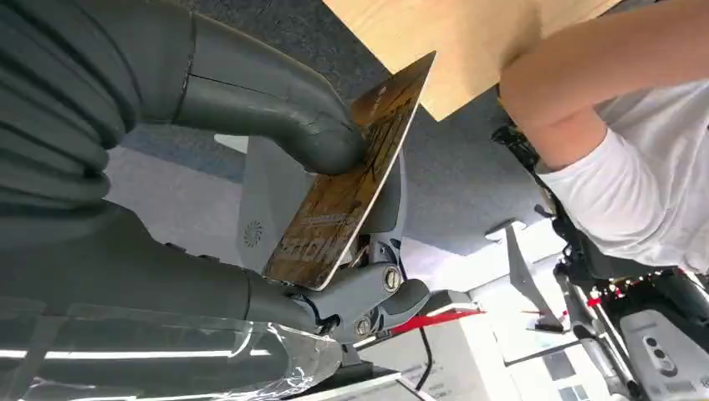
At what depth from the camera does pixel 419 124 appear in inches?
71.23

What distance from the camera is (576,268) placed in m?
1.57

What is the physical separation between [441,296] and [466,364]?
0.95 m

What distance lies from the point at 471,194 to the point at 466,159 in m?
0.54

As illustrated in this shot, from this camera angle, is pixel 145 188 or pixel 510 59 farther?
pixel 145 188

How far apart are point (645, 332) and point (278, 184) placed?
1449 mm

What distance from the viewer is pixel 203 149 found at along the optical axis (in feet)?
5.15

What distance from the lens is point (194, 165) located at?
1.64m

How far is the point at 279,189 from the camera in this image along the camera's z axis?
1.28m

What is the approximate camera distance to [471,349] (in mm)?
4865

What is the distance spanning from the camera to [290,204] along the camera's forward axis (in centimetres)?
128.2

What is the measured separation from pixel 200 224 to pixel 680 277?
86.56 inches

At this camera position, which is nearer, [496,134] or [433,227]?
[496,134]

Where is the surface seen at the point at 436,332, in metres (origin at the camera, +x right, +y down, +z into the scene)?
(1.188, 1.877, 5.233)

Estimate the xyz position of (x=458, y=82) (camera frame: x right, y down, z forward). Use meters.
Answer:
(0.140, -0.163, 0.488)

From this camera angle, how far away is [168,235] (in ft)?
6.86
